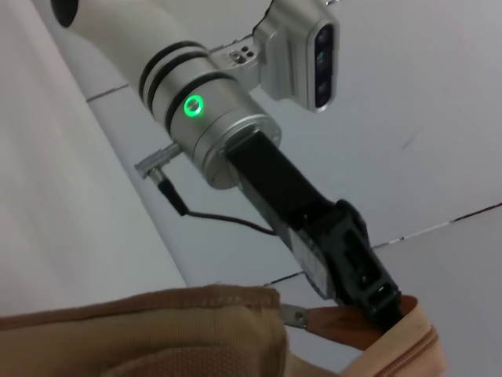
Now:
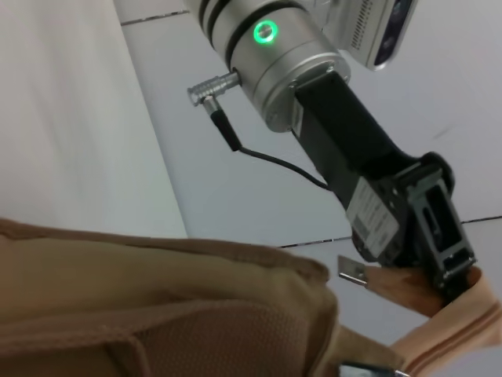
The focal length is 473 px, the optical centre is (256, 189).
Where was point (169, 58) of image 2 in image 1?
[137, 123]
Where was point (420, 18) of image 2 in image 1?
[362, 43]
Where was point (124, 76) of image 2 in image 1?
[96, 149]
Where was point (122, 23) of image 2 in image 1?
[88, 100]
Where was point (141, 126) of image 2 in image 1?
[121, 192]
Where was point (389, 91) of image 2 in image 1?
[349, 114]
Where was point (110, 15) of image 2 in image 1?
[73, 95]
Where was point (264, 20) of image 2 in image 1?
[192, 95]
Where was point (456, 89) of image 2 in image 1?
[410, 101]
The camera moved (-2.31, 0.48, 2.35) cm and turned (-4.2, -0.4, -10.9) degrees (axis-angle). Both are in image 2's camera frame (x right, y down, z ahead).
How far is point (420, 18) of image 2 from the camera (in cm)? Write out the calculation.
Match in image 1: (362, 43)
Lens distortion: small
Corrected for the turn = (362, 43) rotated by (4.2, 0.4, 10.9) degrees = (398, 28)
Disparity in x = 398 - 420 = -22 px
Pixels from centre = 398 - 256 = 142 px
Depth = (focal length * move right - pixels from centre * move ahead) / disparity = (473 * (-2.31) - 142 * 2.35) / (-22) = (-1092.63 - 333.7) / (-22) = -1426.33 / (-22) = 64.8 cm
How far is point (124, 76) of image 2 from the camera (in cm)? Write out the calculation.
Match in image 1: (96, 149)
Lens distortion: small
Corrected for the turn = (96, 149) rotated by (4.2, 0.4, 10.9) degrees = (112, 85)
Disparity in x = 112 - 124 = -12 px
Pixels from centre = 112 - 256 = -144 px
Depth = (focal length * move right - pixels from centre * move ahead) / disparity = (473 * (-2.31) - (-144) * 2.35) / (-12) = (-1092.63 - (-338.4)) / (-12) = -754.23 / (-12) = 62.9 cm
